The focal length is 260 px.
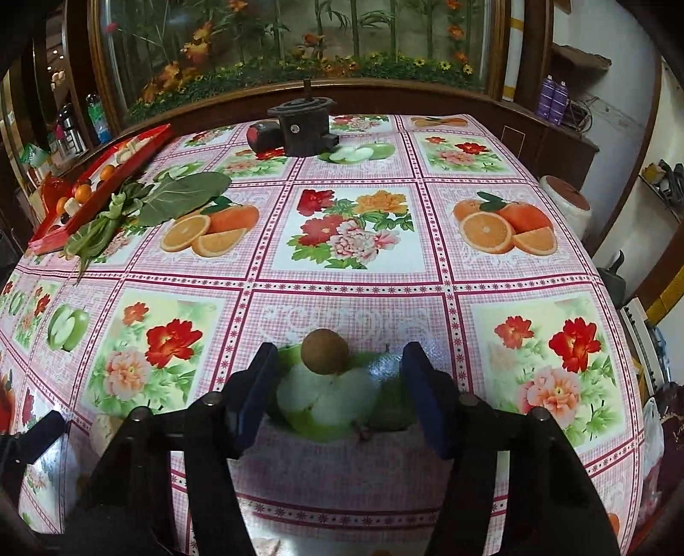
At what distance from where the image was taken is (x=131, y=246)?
17.7 centimetres

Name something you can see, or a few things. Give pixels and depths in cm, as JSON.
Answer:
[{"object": "small brown round fruit", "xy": [325, 352], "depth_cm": 10.4}, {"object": "printed tablecloth", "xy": [355, 308], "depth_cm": 13.5}]

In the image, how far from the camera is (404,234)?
16.6cm

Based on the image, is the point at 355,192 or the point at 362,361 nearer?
the point at 362,361

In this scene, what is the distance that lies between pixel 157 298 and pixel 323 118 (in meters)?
0.220

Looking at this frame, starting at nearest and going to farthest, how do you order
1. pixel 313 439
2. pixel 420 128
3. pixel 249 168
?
pixel 313 439
pixel 249 168
pixel 420 128

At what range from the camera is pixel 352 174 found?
221 millimetres

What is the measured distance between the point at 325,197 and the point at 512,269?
5.74 inches

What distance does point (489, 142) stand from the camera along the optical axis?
9.72 inches

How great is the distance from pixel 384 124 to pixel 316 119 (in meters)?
0.123

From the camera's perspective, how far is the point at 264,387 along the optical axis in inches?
3.48

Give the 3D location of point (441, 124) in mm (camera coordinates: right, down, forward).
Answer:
(137, -209, 285)

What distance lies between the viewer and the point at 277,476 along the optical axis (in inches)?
3.30

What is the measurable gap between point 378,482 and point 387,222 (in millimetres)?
153

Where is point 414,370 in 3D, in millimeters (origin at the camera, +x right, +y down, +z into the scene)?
(29, 34, 94)

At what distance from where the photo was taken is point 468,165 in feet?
0.702

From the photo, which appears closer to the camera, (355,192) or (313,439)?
(313,439)

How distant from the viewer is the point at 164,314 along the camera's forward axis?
0.134m
